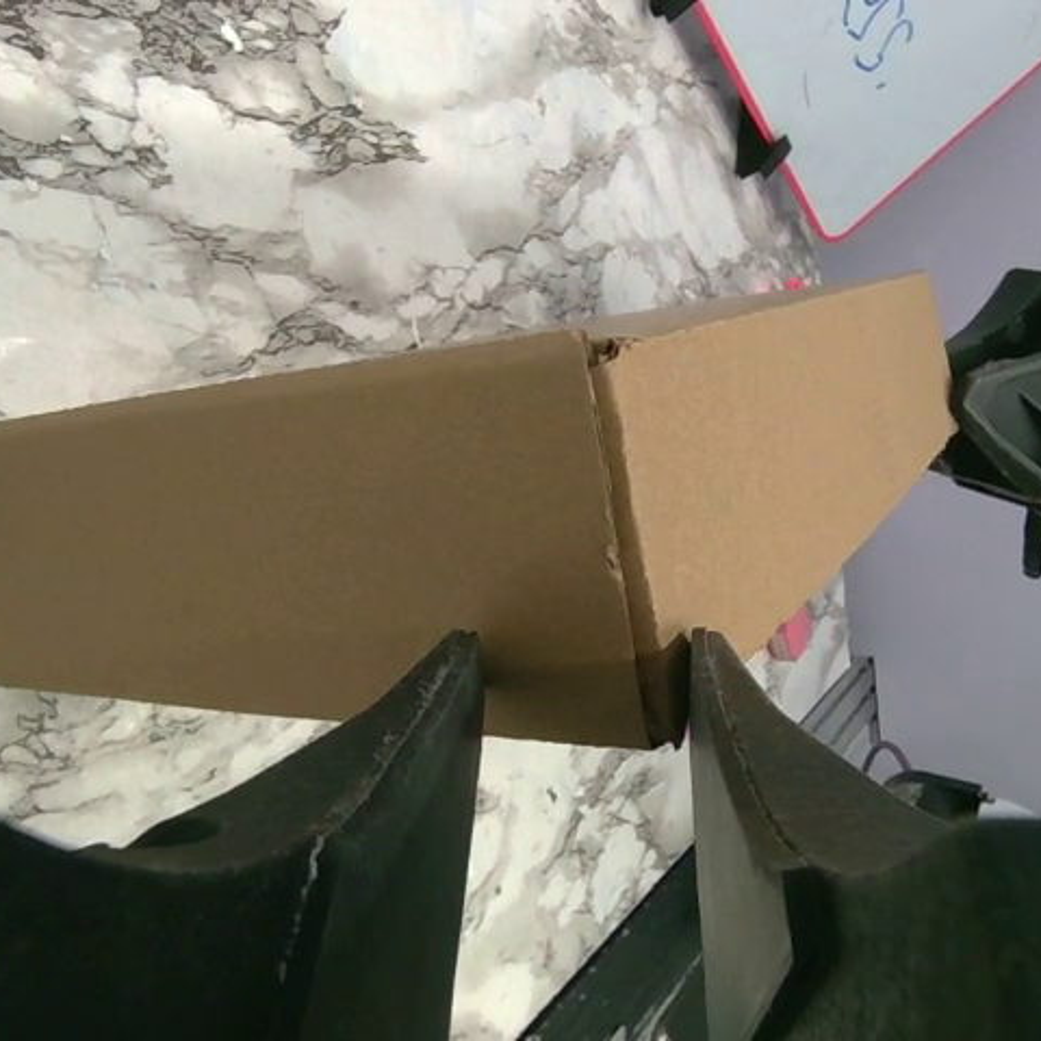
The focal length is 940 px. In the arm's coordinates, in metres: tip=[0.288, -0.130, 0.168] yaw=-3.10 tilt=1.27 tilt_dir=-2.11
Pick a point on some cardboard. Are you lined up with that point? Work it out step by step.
Cardboard: at (599, 486)
Going straight down, the gripper lands at: (7, 628)
Offset right in the image ≈ -0.017 m (measured parallel to the ground, though from here the point appears right of the landing spot)
Offset up in the image ≈ 0.024 m
Image right, in the arm's axes = (cos(yaw), sin(yaw)) = (cos(-3.10), sin(-3.10)) = (-0.999, -0.042)
Image up, in the arm's axes = (-sin(yaw), cos(yaw)) = (0.042, -0.999)
Move = offset right × image right + offset up × image up = -0.017 × (-0.999, -0.042) + 0.024 × (0.042, -0.999) = (0.018, -0.023) m
Target = tip + move = (0.288, -0.130) + (0.018, -0.023) = (0.306, -0.153) m
Distance to move = √(0.018² + (-0.023)²) = 0.029 m
Lined up (within 0.02 m)? 0.029 ≥ 0.02, so no
